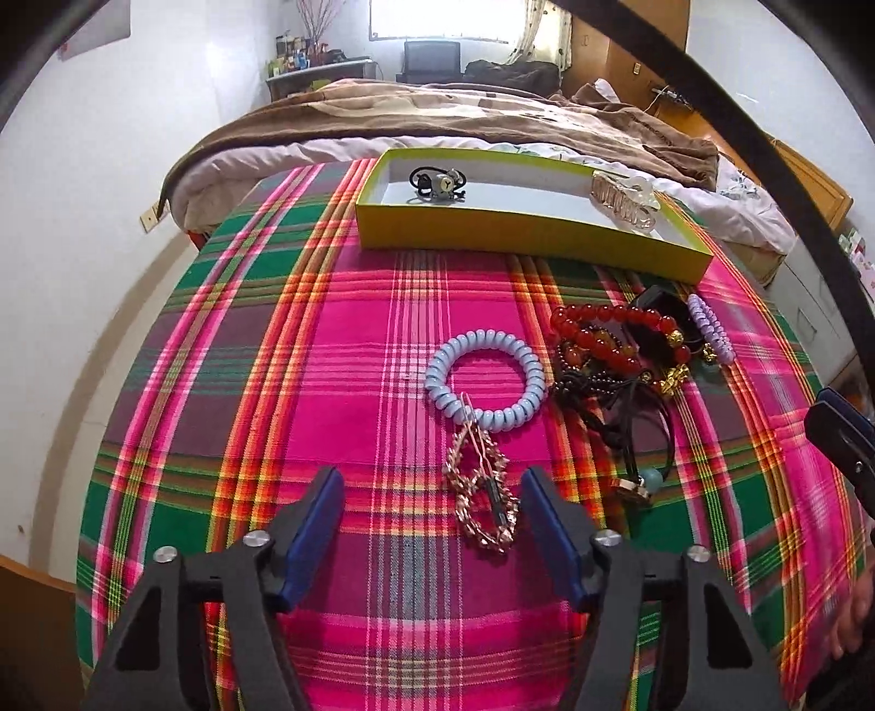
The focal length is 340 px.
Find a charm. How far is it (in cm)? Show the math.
Location: (487, 475)
Edges: (448, 483), (505, 467)
Size in the image = √((505 − 448)² + (483 − 467)²) = 59 px
True size ≈ 2.2 cm
Distance from the camera = focal length × true size / size in the image = 340 × 2.2 / 59 = 12.7 cm
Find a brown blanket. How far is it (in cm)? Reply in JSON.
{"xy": [350, 107], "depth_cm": 67.8}
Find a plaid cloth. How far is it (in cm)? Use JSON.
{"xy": [284, 359], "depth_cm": 15.8}
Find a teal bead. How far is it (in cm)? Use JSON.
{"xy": [651, 475], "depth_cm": 11.4}
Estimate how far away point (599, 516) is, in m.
0.115
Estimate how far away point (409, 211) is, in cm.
18.8
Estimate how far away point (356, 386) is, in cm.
14.9
